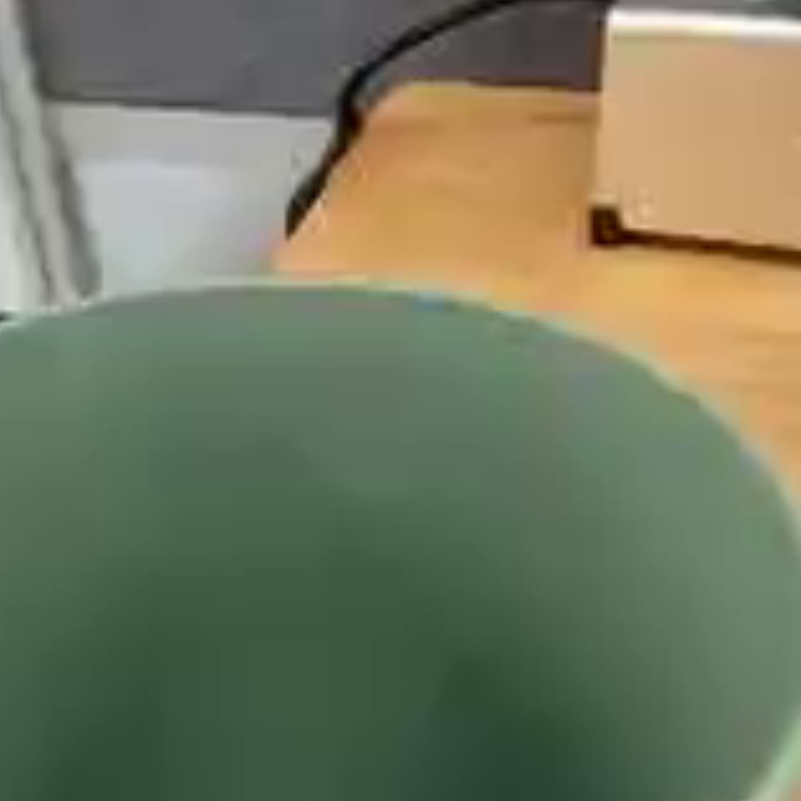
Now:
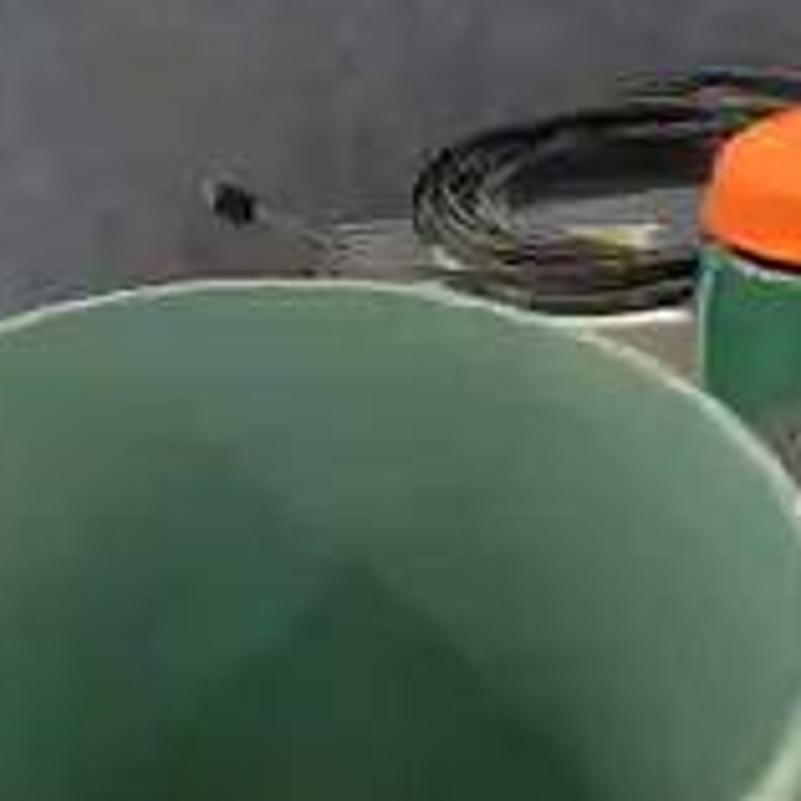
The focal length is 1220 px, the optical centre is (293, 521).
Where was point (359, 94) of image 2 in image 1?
out of view
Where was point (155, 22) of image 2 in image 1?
out of view
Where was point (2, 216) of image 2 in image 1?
out of view
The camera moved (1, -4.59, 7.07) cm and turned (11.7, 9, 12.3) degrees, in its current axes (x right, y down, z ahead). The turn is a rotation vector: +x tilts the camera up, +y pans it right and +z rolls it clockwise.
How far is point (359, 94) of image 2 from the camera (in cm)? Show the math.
Match in image 1: out of view, so can't triangulate
Estimated depth ≈ 60.3 cm
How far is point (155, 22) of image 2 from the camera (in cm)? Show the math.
Match in image 1: out of view, so can't triangulate
Estimated depth ≈ 59.4 cm
